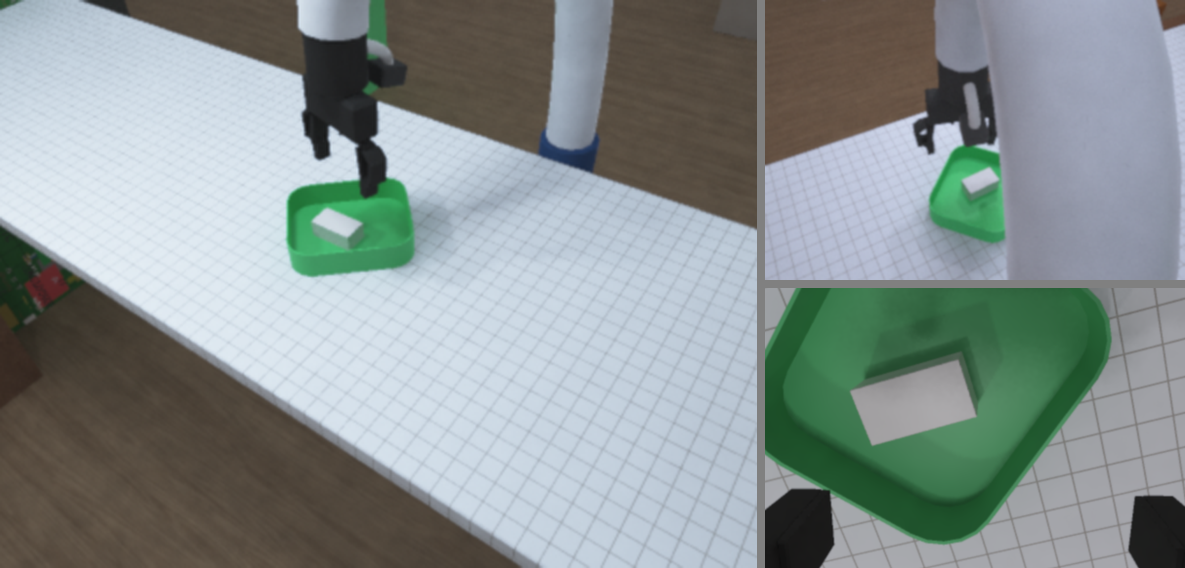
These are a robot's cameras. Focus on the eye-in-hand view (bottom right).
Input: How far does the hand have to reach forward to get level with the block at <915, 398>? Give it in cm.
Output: 10.3 centimetres
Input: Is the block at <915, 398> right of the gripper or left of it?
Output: Left
